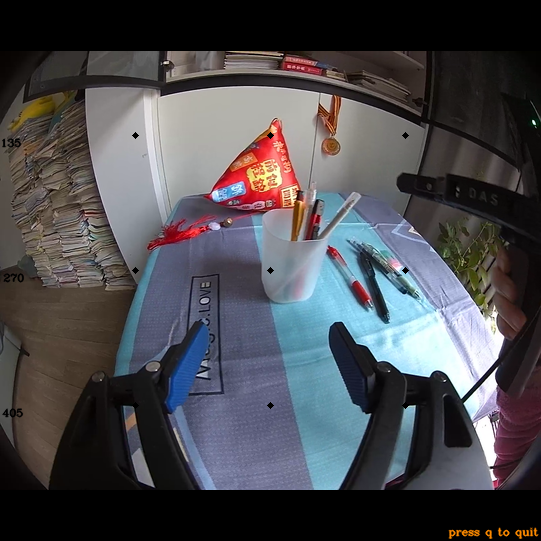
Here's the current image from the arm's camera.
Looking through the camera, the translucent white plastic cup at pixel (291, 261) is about 8 in away.
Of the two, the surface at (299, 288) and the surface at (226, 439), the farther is the surface at (299, 288).
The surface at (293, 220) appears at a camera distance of 9 in.
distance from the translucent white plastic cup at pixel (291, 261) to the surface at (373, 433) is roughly 7 in
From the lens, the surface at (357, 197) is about 7 in away.
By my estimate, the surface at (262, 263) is 9 in from the camera.
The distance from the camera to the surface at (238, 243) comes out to 13 in.
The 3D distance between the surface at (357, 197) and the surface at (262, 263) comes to 5 in.
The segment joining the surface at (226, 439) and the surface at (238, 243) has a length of 11 in.
